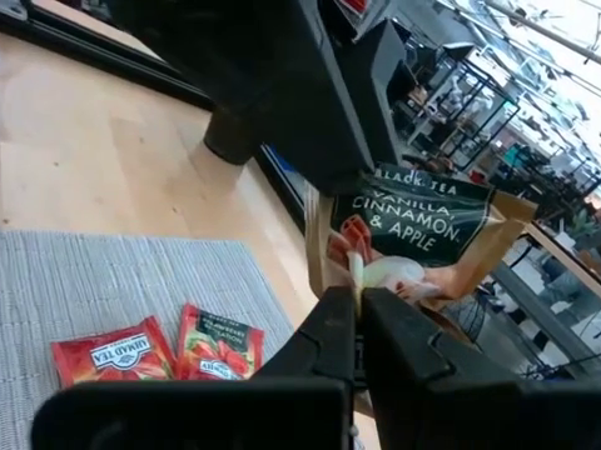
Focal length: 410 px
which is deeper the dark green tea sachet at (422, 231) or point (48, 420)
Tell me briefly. the dark green tea sachet at (422, 231)
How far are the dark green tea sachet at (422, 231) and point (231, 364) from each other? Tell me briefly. My estimate is 202 millimeters.
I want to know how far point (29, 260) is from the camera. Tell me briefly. The camera is 259 millimeters from point (29, 260).
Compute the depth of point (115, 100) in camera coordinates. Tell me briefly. That's 481 millimeters.
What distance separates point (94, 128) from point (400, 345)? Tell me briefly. My estimate is 428 millimeters.
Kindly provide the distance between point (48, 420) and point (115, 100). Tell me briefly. 511 millimeters
